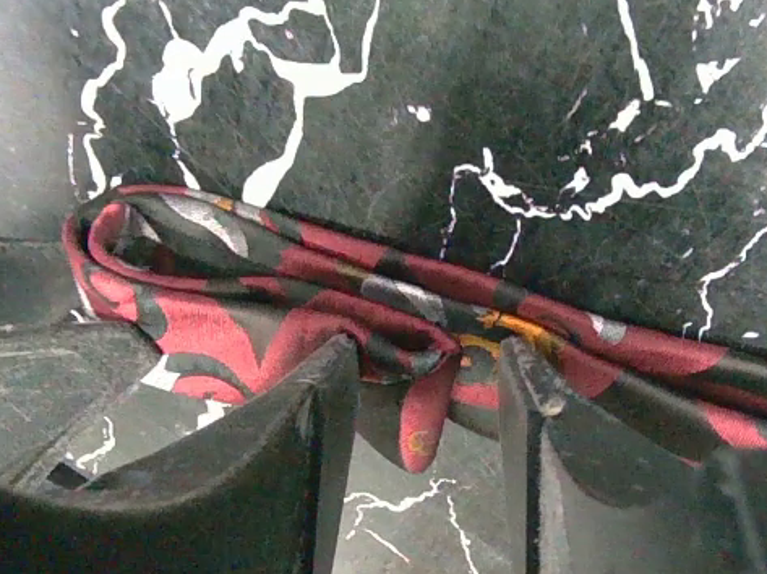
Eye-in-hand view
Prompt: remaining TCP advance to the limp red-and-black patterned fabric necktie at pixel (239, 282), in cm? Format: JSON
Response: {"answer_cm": 1.7}

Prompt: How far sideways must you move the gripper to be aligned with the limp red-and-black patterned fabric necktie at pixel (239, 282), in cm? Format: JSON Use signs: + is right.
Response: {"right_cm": -4.2}

